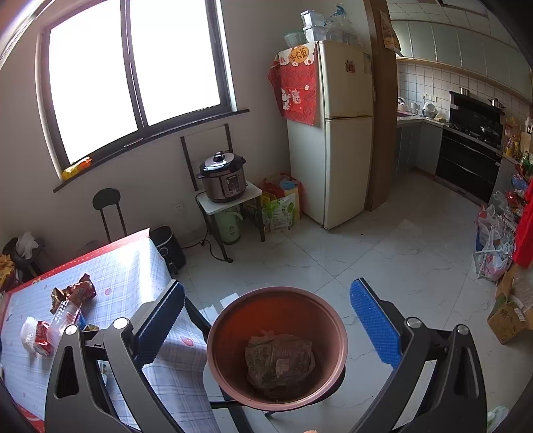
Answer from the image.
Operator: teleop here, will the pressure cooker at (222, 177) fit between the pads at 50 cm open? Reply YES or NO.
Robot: YES
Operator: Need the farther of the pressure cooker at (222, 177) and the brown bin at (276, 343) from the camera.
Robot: Farther: the pressure cooker
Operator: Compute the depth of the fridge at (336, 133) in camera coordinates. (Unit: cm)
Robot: Around 115.3 cm.
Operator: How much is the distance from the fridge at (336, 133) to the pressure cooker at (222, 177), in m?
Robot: That's roughly 0.763 m.
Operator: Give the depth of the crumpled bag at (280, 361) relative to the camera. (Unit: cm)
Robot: The crumpled bag at (280, 361) sits about 43.2 cm away.
